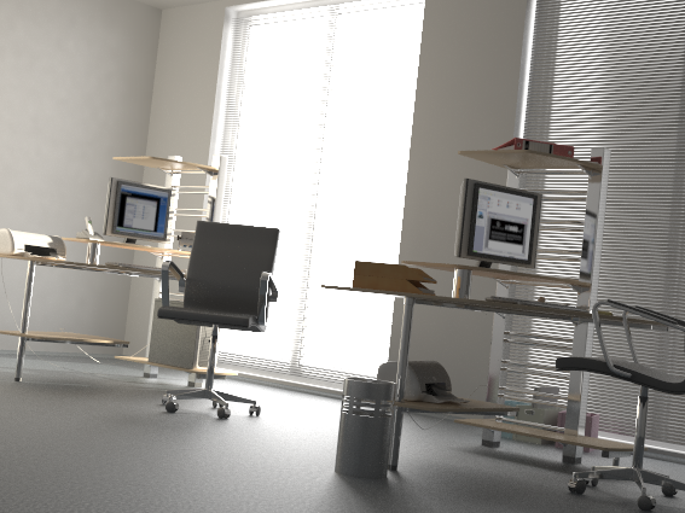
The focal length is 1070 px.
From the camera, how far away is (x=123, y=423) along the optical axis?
4943 mm

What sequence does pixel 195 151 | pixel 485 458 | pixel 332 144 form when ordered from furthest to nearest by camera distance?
pixel 195 151 → pixel 332 144 → pixel 485 458

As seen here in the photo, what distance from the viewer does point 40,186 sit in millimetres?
8271

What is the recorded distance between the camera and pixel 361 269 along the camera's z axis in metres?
4.57

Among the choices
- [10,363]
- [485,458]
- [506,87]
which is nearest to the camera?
[485,458]

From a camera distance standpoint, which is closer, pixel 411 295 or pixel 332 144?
pixel 411 295

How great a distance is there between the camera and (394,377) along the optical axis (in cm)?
454

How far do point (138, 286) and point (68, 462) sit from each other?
5.26 meters

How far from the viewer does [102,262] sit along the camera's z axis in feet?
28.7

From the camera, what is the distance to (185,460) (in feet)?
13.4

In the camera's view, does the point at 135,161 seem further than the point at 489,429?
Yes

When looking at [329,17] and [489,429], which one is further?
[329,17]

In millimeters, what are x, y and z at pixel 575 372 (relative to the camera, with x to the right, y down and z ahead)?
(1147, 571, 5328)

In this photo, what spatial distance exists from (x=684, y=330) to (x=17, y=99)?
18.6 feet

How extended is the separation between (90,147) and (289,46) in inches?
72.8

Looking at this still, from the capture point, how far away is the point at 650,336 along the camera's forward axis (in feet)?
19.9

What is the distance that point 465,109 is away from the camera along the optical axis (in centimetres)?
696

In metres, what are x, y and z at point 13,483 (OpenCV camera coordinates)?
(-1.01, 0.70, 3.28)

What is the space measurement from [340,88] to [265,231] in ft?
6.73

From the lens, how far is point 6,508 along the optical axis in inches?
115

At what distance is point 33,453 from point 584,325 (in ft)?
9.06

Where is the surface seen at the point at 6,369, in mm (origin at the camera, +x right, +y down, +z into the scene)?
(-2171, 734, 6857)

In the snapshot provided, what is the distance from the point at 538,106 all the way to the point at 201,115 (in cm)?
306
